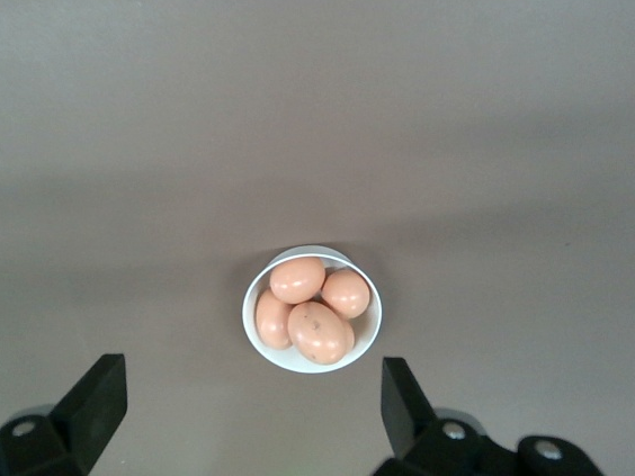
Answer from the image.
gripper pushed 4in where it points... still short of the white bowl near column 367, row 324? yes
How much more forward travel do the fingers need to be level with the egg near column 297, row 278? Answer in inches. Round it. 8in
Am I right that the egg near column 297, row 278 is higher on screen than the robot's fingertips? yes
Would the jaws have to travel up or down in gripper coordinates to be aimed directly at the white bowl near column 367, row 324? down
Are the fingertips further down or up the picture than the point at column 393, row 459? up
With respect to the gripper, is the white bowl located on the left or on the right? right
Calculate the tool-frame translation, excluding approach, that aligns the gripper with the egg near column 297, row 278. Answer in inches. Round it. 1in to the right / 1in down
